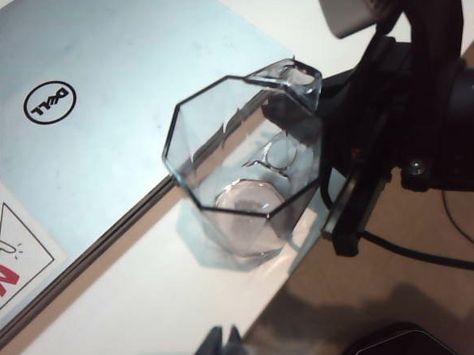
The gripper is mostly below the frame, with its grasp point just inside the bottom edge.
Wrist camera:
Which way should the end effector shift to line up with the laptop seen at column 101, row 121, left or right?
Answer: Left, I think.
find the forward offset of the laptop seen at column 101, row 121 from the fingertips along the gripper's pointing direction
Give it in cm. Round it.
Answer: Approx. 20 cm.
